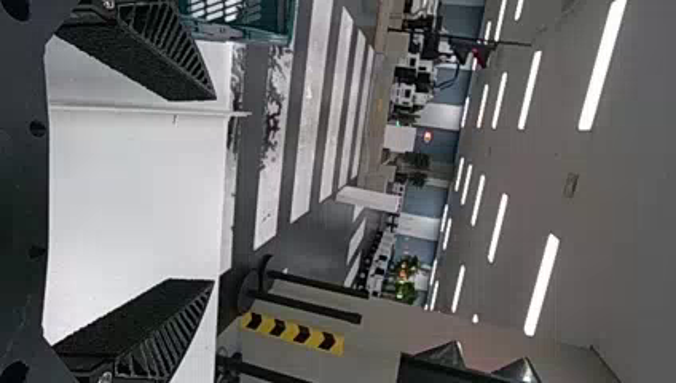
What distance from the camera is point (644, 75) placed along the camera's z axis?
2713mm

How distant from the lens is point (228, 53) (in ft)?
1.87

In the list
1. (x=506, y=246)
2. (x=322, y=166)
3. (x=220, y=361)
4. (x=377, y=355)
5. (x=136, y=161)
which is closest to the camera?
(x=136, y=161)

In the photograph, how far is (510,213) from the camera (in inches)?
220.33

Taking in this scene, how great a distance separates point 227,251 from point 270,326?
28.19 inches

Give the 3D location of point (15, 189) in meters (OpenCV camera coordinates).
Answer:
(-0.115, 0.000, 0.122)

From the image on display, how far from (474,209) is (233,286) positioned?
7.34 metres

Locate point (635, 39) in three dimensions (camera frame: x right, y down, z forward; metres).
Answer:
(2.543, -1.293, 2.936)

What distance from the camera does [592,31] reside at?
3793 mm

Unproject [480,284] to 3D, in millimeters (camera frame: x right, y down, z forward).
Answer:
(2742, 1829, 6632)

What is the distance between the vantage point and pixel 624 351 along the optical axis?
7.813ft

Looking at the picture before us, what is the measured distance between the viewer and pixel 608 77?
10.668 ft

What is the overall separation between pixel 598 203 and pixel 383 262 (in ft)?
24.41

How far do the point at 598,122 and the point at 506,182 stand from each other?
9.927 ft

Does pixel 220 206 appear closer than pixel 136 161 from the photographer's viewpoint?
No

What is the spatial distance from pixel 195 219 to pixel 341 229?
5.45 metres

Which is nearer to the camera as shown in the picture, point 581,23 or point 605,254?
point 605,254

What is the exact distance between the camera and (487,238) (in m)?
6.87

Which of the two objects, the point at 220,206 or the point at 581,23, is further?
the point at 581,23

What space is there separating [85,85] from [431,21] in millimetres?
8905

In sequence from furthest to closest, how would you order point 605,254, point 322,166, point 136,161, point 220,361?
1. point 322,166
2. point 605,254
3. point 220,361
4. point 136,161

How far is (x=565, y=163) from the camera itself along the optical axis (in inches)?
152.10

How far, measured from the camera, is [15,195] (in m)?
0.12
